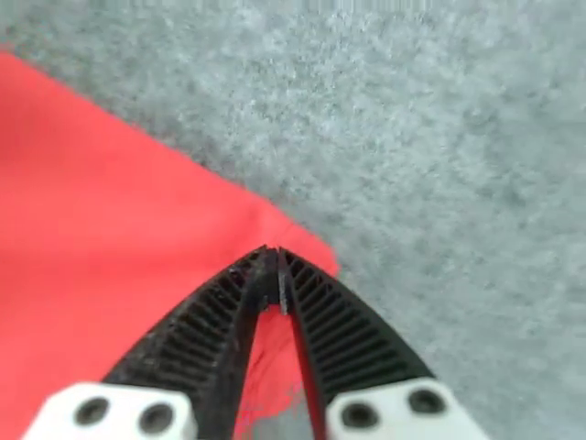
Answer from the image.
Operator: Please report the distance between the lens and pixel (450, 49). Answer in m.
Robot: 0.151 m
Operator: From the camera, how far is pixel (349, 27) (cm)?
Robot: 14.5 cm
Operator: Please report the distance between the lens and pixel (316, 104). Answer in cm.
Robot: 14.9 cm
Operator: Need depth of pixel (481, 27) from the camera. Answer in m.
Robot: 0.151 m
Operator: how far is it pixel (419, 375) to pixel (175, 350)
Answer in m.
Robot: 0.051 m
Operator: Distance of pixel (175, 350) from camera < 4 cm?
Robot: nope
